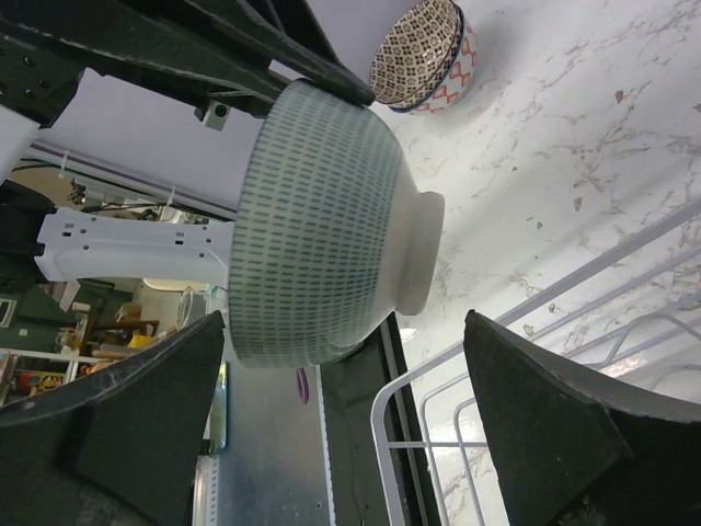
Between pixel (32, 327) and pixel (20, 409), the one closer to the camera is pixel (20, 409).
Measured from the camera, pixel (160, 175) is 77 centimetres away.
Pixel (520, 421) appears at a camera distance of 10 centimetres.
